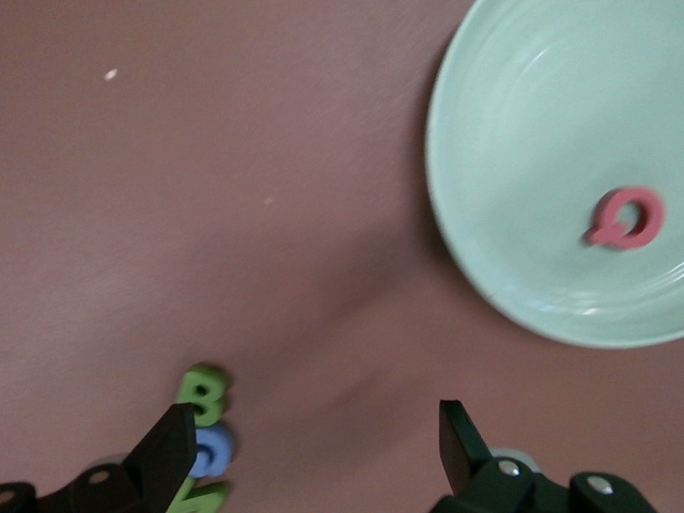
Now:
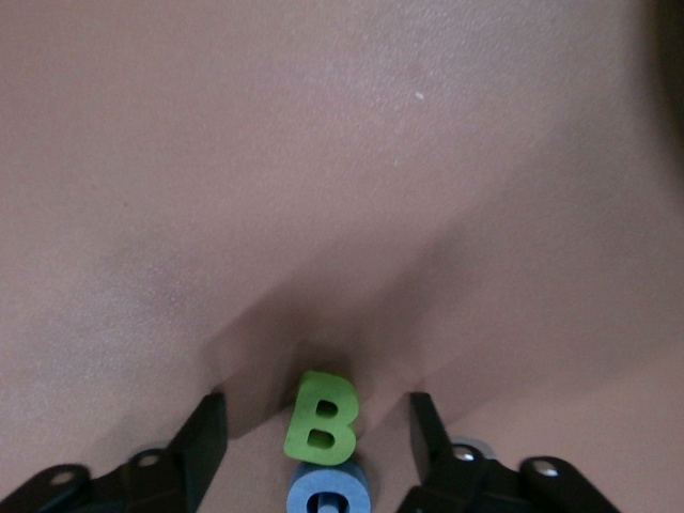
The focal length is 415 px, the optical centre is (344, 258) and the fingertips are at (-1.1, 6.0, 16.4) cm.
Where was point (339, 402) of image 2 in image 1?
[209, 387]
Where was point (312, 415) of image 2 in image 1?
[190, 394]
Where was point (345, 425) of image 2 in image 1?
[212, 402]
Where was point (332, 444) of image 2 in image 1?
[204, 412]
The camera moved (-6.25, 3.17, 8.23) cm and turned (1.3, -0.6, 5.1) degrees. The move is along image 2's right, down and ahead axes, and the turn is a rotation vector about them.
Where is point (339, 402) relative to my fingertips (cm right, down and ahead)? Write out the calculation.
Match in image 1: (209, 387)
Lens distortion: small
Without the rotation = (209, 387) rotated by (-1.3, 0.6, -5.1) degrees = (225, 408)
Disparity in x = 225 - 339 = -114 px
Pixels from centre = 225 - 344 = -119 px
Depth = (focal length × move right - pixels from centre × move ahead) / disparity = (415 × (-6.25) - (-119) × 8.23) / (-114) = (-2593.75 - (-979.37)) / (-114) = -1614.38 / (-114) = 14.2 cm
Right of the camera = (x - centre x) × depth / focal length = (339 - 344) × 14.2 / 415 = -0.2 cm
Down from the camera = (y - centre y) × depth / focal length = (402 - 258) × 14.2 / 415 = 4.9 cm
From the fingertips = (right, down, depth) - fingertips = (-0.2, 4.9, 14.2) - (-1.1, 6.0, 16.4) = (0.9, -1.1, -2.2) cm
Is that point where the fingertips would close? maybe
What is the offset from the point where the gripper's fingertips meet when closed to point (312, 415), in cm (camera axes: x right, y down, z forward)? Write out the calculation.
Match in image 1: (190, 394)
Lens distortion: small
Without the rotation = (190, 394) rotated by (-1.3, 0.6, -5.1) degrees = (207, 417)
Disparity in x = 207 - 312 = -105 px
Pixels from centre = 207 - 344 = -137 px
Depth = (focal length × move right - pixels from centre × move ahead) / disparity = (415 × (-6.25) - (-137) × 8.23) / (-105) = (-2593.75 - (-1127.51)) / (-105) = -1466.24 / (-105) = 14.0 cm
Right of the camera = (x - centre x) × depth / focal length = (312 - 344) × 14.0 / 415 = -1.1 cm
Down from the camera = (y - centre y) × depth / focal length = (415 - 258) × 14.0 / 415 = 5.3 cm
From the fingertips = (right, down, depth) - fingertips = (-1.1, 5.3, 14.0) - (-1.1, 6.0, 16.4) = (0.0, -0.7, -2.4) cm
Is that point where the fingertips would close? yes
